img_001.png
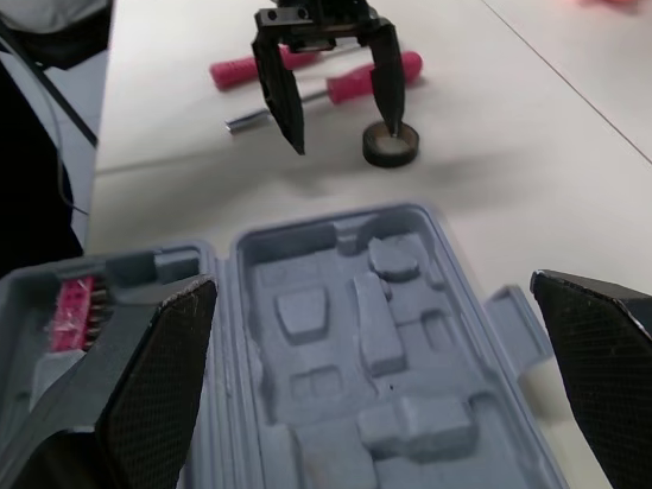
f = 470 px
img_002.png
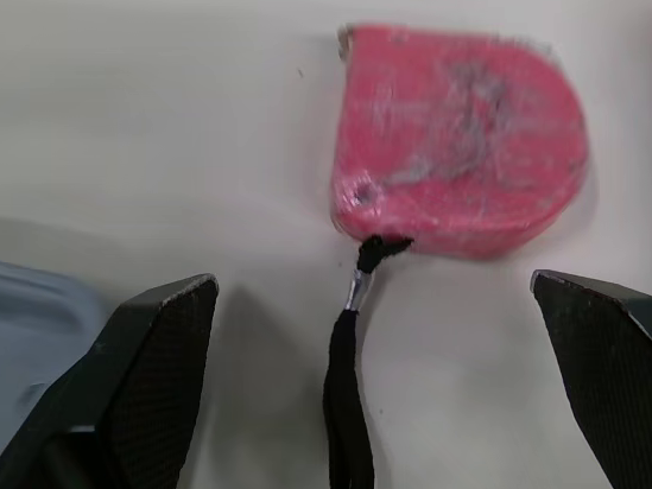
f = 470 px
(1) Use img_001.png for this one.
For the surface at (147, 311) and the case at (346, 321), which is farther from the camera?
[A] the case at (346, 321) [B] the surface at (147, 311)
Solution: [A] the case at (346, 321)
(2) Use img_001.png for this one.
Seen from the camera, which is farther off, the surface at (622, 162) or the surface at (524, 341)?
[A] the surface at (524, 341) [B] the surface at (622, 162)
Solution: [B] the surface at (622, 162)
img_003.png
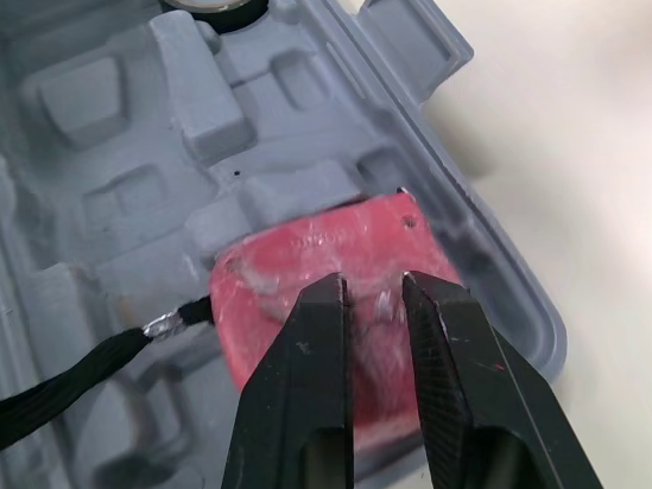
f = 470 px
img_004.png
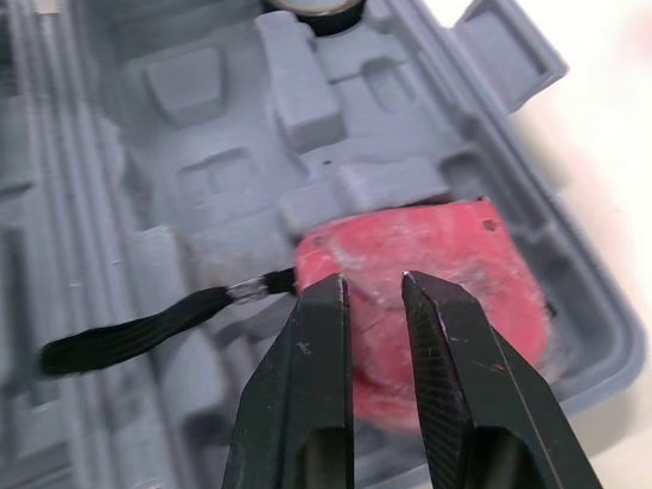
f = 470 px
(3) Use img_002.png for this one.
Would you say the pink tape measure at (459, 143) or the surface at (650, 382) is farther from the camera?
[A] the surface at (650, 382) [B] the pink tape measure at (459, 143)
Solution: [B] the pink tape measure at (459, 143)
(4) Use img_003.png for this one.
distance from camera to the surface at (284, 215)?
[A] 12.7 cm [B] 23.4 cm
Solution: [A] 12.7 cm
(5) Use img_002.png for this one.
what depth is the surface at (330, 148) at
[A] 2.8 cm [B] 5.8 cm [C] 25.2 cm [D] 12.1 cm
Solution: [D] 12.1 cm
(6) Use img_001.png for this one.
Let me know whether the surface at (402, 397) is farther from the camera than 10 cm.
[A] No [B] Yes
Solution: [B] Yes
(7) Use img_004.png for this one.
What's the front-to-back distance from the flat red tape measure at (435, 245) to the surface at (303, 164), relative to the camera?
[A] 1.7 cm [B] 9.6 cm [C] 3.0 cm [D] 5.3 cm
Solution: [C] 3.0 cm
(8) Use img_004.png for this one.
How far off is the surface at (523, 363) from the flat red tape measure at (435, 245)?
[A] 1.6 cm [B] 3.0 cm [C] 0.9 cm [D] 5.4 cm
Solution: [D] 5.4 cm
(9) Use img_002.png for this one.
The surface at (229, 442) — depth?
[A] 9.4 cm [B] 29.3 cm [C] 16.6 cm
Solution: [A] 9.4 cm
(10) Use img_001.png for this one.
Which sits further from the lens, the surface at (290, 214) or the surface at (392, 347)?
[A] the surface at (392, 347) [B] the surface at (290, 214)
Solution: [B] the surface at (290, 214)
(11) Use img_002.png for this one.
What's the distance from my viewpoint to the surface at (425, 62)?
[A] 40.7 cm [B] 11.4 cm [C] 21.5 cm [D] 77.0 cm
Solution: [B] 11.4 cm
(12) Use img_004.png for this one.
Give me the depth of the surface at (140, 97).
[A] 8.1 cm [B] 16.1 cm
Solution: [B] 16.1 cm
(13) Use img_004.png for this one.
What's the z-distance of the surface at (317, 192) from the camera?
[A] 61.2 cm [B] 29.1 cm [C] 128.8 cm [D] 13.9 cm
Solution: [D] 13.9 cm
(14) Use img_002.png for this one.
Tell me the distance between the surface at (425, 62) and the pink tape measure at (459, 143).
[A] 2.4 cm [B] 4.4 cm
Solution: [A] 2.4 cm
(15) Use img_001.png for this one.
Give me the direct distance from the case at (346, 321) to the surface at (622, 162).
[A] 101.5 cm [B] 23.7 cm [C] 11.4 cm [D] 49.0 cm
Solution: [B] 23.7 cm
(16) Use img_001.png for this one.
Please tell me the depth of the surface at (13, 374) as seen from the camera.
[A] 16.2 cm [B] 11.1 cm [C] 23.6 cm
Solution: [C] 23.6 cm
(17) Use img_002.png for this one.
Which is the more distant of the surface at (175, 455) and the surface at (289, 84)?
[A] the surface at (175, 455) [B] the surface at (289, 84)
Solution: [B] the surface at (289, 84)
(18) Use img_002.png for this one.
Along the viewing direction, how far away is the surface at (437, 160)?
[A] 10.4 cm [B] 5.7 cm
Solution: [A] 10.4 cm
